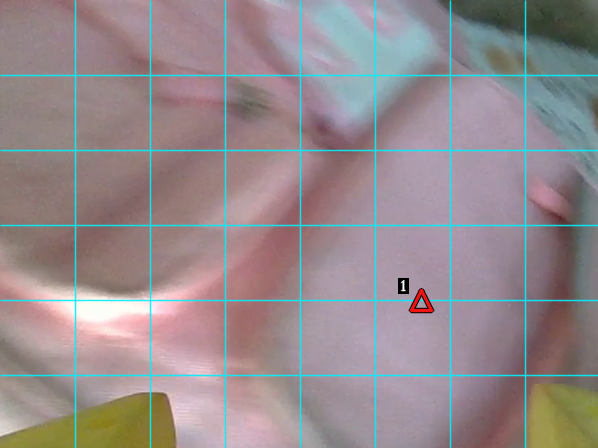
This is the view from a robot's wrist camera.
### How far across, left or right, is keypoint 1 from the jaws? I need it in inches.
right 1.2 inches

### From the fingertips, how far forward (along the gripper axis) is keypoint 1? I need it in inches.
approx. 4.4 inches

